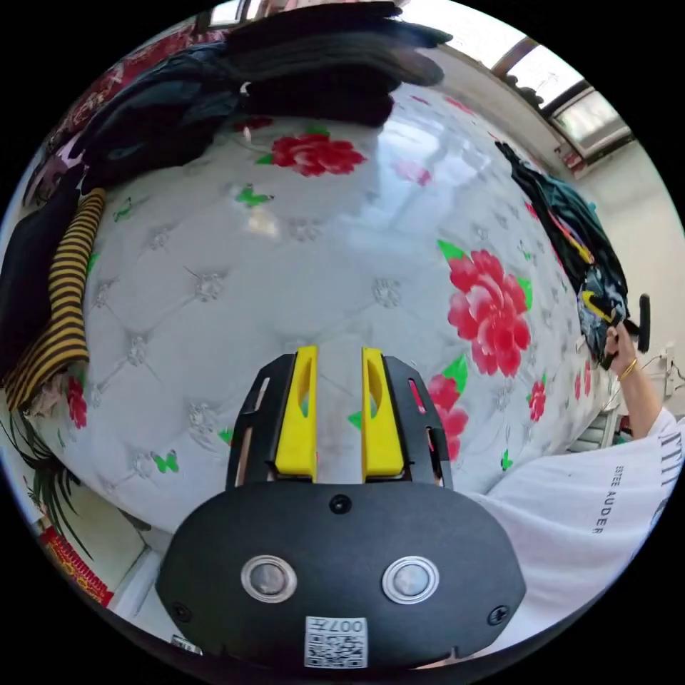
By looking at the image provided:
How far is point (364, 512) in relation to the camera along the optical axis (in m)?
0.044
